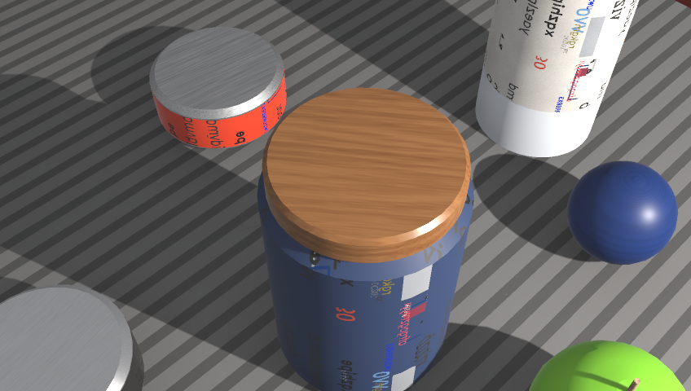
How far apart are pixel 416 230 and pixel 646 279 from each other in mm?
206

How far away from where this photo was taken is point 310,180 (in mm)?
283

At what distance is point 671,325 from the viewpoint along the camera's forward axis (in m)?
0.397

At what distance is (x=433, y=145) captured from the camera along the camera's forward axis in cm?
29.4

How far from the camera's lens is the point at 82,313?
36.2cm

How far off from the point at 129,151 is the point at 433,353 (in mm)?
236

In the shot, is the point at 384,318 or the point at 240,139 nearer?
the point at 384,318

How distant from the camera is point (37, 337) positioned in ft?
1.162

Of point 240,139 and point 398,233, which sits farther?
point 240,139

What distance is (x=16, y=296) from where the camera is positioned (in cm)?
36.8

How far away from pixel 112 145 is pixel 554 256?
0.920ft

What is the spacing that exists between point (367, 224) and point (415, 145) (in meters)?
0.043

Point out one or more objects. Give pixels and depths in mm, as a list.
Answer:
- can (218, 87): 460 mm
- ball (622, 213): 381 mm

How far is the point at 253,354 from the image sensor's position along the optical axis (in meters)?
0.387

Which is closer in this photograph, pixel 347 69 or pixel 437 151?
pixel 437 151

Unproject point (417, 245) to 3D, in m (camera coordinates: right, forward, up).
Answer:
(0.026, 0.274, -0.018)

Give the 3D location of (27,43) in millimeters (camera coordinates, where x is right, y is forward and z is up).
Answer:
(-229, 538, 110)

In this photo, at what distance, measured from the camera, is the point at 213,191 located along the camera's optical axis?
454mm
